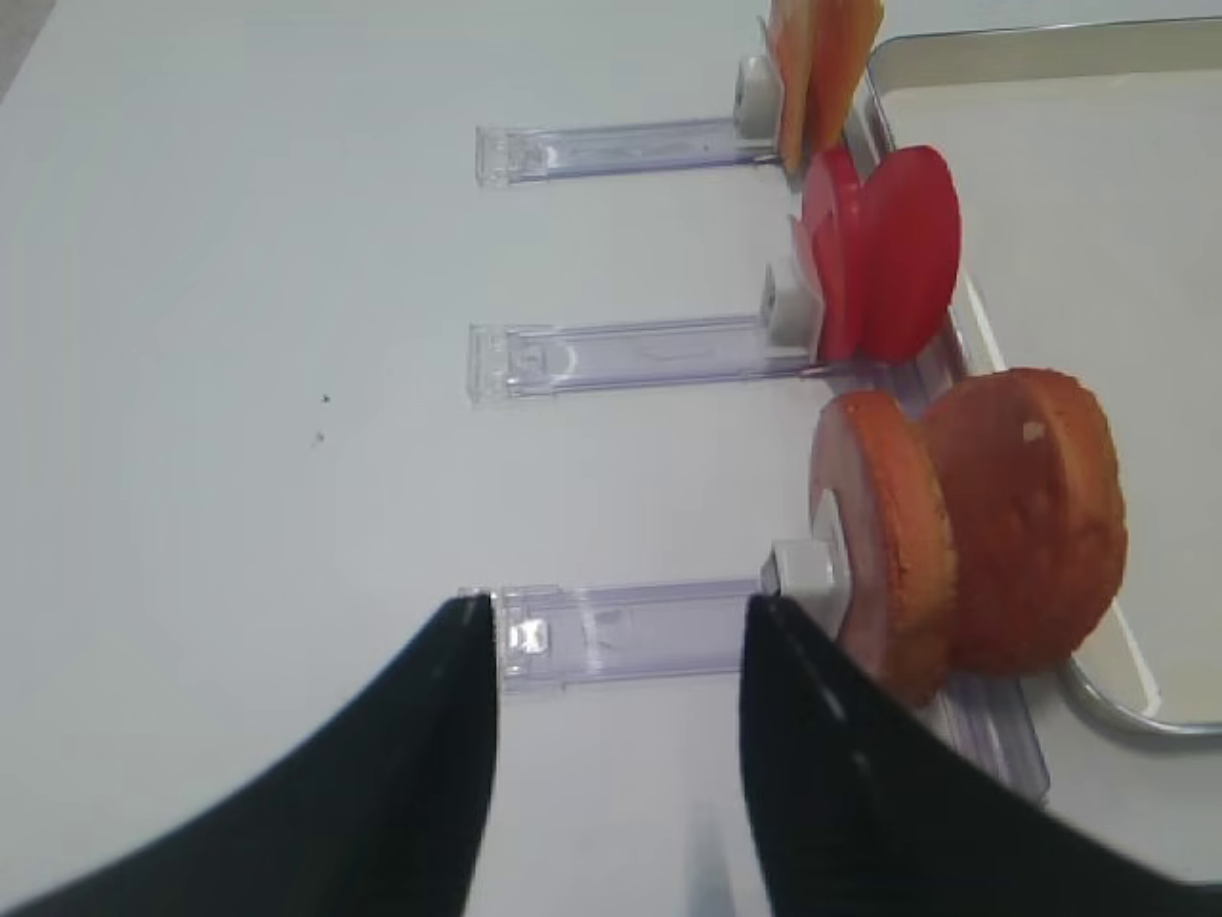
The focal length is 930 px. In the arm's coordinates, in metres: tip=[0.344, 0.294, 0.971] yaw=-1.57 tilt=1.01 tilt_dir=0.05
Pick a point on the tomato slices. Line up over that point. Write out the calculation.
Tomato slices: at (890, 249)
Going straight down, the gripper lands at: (667, 902)
Error right in the picture ≈ 0.091 m
Error up in the picture ≈ 0.198 m
Picture right, in the arm's axes = (cos(yaw), sin(yaw)) = (cos(-1.57), sin(-1.57)) = (0.001, -1.000)
Picture up, in the arm's axes = (-sin(yaw), cos(yaw)) = (1.000, 0.001)
Move = error right × picture right + error up × picture up = 0.091 × (0.001, -1.000) + 0.198 × (1.000, 0.001) = (0.198, -0.091) m
New position = tip + move = (0.344, 0.294) + (0.198, -0.091) = (0.542, 0.203) m
Distance to move = √(0.198² + (-0.091)²) = 0.218 m
Lined up before moving (within 0.02 m)? 0.218 ≥ 0.02, so no
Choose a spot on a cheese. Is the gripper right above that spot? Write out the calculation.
Cheese: at (825, 58)
Going straight down, the gripper lands at: (667, 902)
Error right in the picture ≈ 0.086 m
Error up in the picture ≈ 0.323 m
Picture right, in the arm's axes = (cos(yaw), sin(yaw)) = (cos(-1.57), sin(-1.57)) = (0.001, -1.000)
Picture up, in the arm's axes = (-sin(yaw), cos(yaw)) = (1.000, 0.001)
Move = error right × picture right + error up × picture up = 0.086 × (0.001, -1.000) + 0.323 × (1.000, 0.001) = (0.323, -0.086) m
New position = tip + move = (0.344, 0.294) + (0.323, -0.086) = (0.667, 0.208) m
Distance to move = √(0.323² + (-0.086)²) = 0.334 m
Lined up (within 0.02 m)? 0.334 ≥ 0.02, so no
